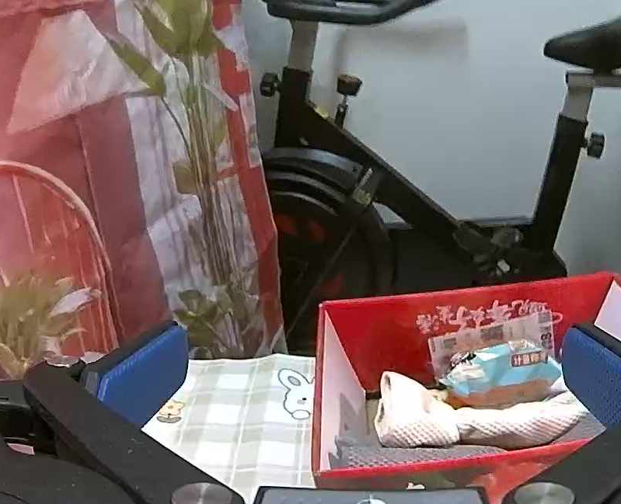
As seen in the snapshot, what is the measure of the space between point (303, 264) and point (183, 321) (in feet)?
1.556

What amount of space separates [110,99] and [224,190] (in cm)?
35.0

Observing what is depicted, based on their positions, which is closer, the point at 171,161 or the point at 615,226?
the point at 171,161

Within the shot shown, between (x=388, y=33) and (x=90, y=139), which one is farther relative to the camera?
(x=388, y=33)

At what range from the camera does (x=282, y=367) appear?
70.4 cm

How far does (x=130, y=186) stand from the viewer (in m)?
0.793

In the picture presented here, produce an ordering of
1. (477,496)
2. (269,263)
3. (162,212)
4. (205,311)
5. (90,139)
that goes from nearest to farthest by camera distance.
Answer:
(477,496) < (90,139) < (162,212) < (205,311) < (269,263)

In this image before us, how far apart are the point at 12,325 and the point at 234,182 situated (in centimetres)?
57.2

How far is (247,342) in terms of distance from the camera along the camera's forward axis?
1.151 metres

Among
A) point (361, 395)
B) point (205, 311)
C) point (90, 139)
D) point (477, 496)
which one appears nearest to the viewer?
point (477, 496)

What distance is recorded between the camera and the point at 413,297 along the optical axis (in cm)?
56.4

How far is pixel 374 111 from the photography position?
1.463 m

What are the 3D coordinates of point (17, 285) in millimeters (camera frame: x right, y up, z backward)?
(-327, -44, -590)

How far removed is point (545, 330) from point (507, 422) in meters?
0.176

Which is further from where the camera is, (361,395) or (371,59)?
(371,59)

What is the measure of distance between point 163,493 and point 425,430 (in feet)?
1.280

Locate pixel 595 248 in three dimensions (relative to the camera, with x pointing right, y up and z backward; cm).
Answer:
(77.6, -0.5, -145.8)

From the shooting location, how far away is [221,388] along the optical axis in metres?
0.676

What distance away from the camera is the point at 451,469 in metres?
0.364

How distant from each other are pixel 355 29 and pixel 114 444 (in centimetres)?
145.4

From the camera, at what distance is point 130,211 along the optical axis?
79.8cm

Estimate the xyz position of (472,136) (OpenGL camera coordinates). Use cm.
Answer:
(40.9, 29.1, -141.4)

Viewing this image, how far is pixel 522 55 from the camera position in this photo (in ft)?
4.265
